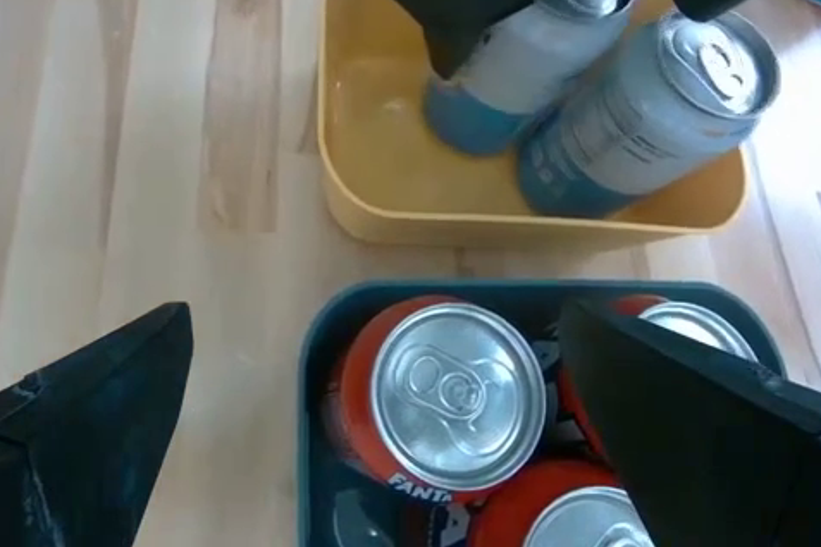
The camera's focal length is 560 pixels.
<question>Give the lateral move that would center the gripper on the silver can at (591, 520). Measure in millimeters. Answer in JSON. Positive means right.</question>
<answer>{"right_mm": 62}</answer>
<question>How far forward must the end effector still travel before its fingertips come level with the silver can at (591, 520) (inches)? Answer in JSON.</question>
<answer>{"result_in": 1.0}</answer>
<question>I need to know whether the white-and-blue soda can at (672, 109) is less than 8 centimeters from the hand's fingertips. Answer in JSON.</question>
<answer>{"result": false}</answer>
